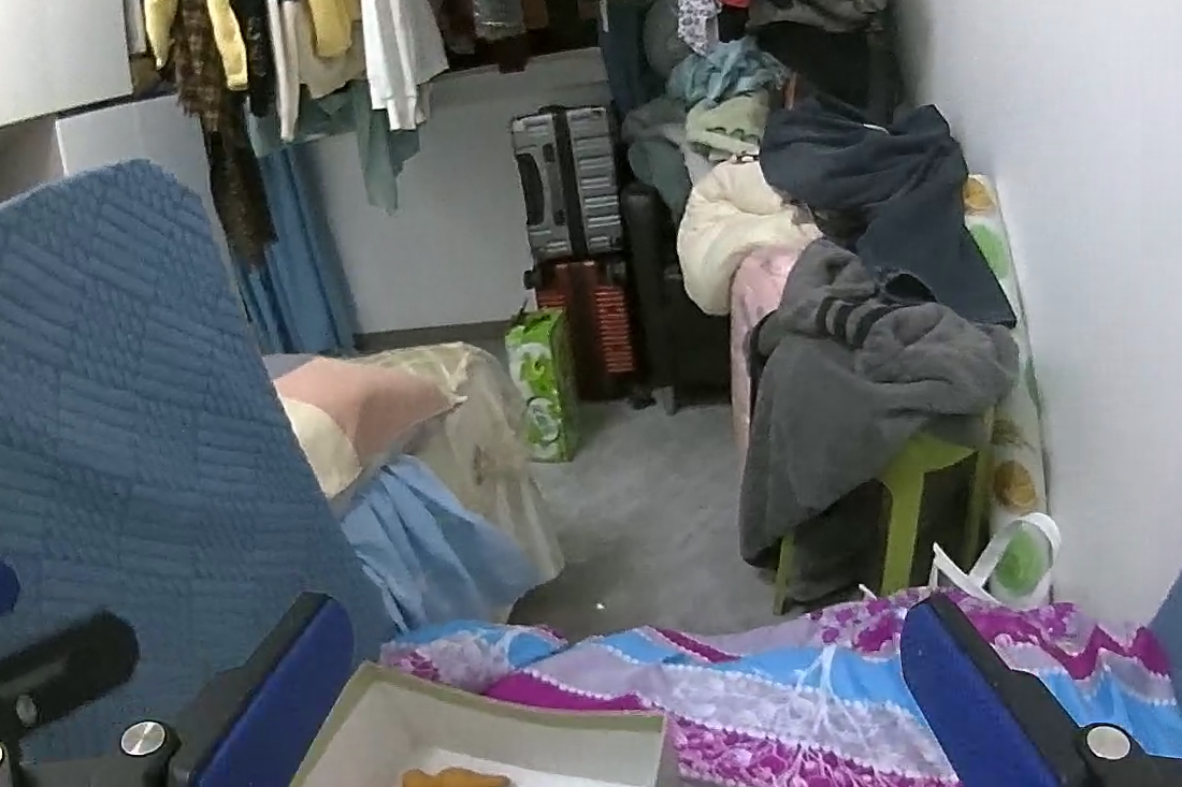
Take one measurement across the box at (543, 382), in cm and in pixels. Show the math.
Physical span ≈ 38.0 cm
Edges: (533, 310), (555, 461)
Apparent span = sqrt((555 - 533)^2 + (461 - 310)^2) = 153 px
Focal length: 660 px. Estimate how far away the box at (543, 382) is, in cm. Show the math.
Depth = focal length * physical span / apparent span = 660 * 38.0 / 153 = 163.9 cm
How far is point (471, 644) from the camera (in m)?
0.547
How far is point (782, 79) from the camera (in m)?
1.390
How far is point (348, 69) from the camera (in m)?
1.360
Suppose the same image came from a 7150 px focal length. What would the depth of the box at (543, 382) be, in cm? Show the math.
Depth = focal length * physical span / apparent span = 7150 * 38.0 / 153 = 1775.8 cm
